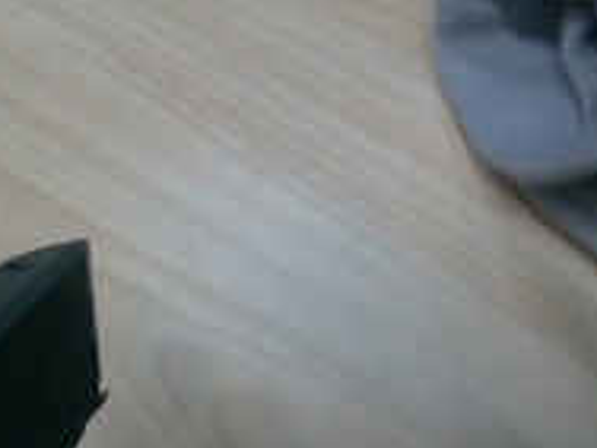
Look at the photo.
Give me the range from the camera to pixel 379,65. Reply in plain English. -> Somewhere near 182 mm.
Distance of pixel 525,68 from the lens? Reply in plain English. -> 170 mm or so.
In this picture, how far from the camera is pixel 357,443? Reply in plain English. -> Looks like 120 mm.
